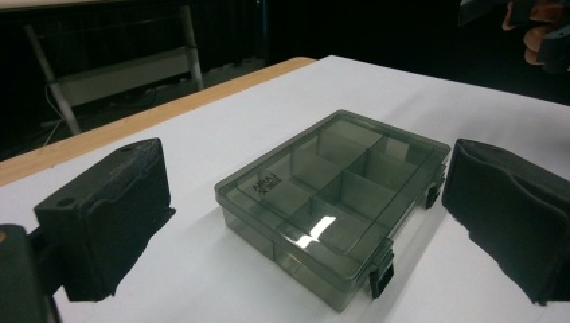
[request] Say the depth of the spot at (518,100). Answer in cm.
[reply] It's 50.1 centimeters away.
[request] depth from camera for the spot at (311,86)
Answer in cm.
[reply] Close to 54.1 centimeters.
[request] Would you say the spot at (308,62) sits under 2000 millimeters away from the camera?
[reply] yes
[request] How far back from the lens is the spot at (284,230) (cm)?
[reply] Around 20.6 centimeters.
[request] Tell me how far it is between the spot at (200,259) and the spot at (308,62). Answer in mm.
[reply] ~589 millimeters
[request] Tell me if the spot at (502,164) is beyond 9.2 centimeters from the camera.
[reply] no
